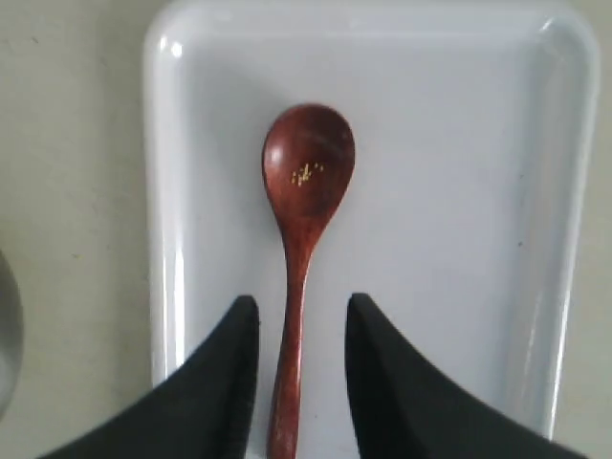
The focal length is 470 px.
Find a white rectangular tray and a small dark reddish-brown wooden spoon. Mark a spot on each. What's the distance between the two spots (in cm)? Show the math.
White rectangular tray: pixel (449, 240), depth ≈ 23.0 cm
Small dark reddish-brown wooden spoon: pixel (304, 191), depth ≈ 21.0 cm
Offset across the image ≈ 7.5 cm
Depth offset = 23.0 - 21.0 = 2.0 cm
Total distance = sqrt(offset across the image^2 + depth offset^2) = sqrt(7.5^2 + 2.0^2) = 7.8 cm
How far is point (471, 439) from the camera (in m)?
0.06
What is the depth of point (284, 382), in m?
0.23
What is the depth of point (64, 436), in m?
0.25
